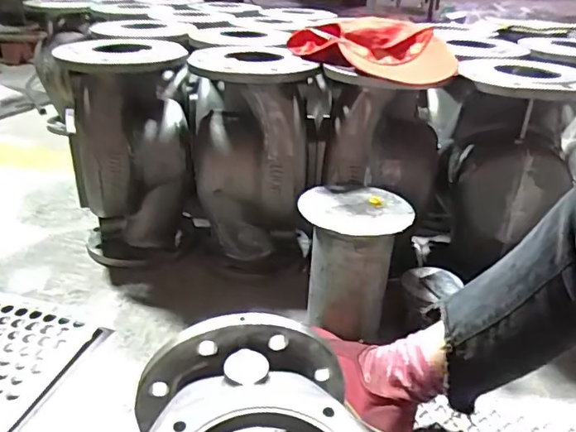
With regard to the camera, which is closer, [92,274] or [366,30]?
[366,30]

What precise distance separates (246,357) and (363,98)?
0.465m

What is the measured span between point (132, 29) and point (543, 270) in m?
0.909

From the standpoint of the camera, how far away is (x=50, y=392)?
0.674m

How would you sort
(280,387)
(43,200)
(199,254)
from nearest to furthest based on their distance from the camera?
1. (280,387)
2. (199,254)
3. (43,200)

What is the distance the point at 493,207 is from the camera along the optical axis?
803 millimetres

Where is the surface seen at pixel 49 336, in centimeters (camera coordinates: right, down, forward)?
(-34.4, 17.3, 74.9)

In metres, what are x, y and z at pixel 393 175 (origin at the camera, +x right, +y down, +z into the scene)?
(0.169, -0.064, 0.834)

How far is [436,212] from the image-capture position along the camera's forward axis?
3.581 feet

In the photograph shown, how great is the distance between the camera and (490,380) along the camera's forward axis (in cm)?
56.8

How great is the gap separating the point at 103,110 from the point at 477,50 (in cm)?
65.0

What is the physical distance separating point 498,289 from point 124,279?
2.023 feet

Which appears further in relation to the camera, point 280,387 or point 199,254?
point 199,254

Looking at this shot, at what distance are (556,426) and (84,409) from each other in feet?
1.972

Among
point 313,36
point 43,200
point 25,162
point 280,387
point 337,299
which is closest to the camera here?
point 280,387

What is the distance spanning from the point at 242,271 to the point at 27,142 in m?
1.114

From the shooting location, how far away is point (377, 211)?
0.708m

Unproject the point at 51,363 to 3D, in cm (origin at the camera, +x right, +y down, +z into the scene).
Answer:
(-32.0, 20.0, 70.6)

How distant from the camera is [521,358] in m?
0.529

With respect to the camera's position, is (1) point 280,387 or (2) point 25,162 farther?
(2) point 25,162

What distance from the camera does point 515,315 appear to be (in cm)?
50.5

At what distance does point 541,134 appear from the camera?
84.5 centimetres

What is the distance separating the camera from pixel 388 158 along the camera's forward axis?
0.804 meters
